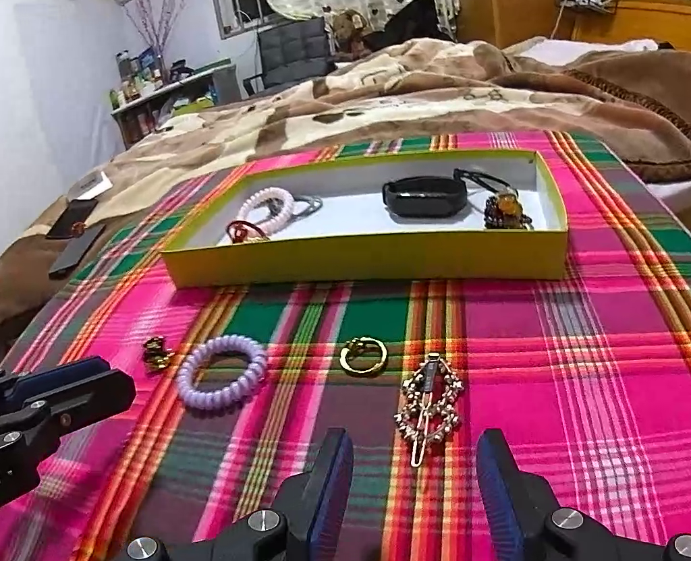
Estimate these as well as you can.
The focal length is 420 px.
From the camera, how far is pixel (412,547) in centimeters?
12.0 cm.
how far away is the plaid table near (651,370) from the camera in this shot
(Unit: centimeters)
15.2 cm.
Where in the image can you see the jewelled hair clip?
(430,410)
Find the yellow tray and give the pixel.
(368,270)
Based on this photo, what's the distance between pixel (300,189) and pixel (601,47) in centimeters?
150.8 cm.
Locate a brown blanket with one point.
(482,87)
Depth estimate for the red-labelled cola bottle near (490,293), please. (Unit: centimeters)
No red-labelled cola bottle visible.
